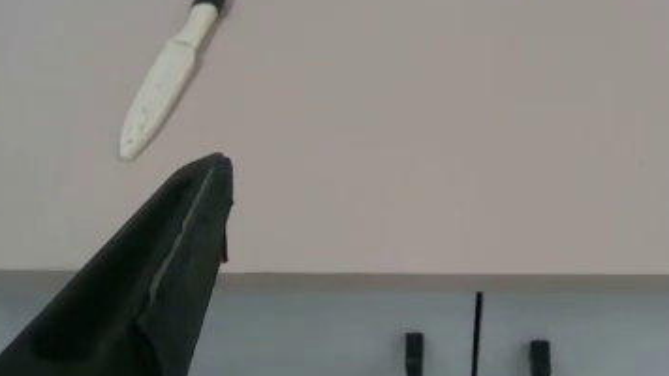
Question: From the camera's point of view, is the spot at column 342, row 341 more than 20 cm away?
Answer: Yes

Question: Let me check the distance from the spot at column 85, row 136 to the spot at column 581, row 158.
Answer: The estimated distance from the spot at column 581, row 158 to the spot at column 85, row 136 is 32.1 cm.

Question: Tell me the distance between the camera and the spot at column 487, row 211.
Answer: From the viewpoint of this photo, the spot at column 487, row 211 is 34.5 cm away.

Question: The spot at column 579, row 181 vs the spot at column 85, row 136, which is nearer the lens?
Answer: Of the spot at column 579, row 181 and the spot at column 85, row 136, the camera is closer to the spot at column 579, row 181.

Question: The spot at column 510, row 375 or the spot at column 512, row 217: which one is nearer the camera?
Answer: Of the spot at column 510, row 375 and the spot at column 512, row 217, the camera is closer to the spot at column 512, row 217.

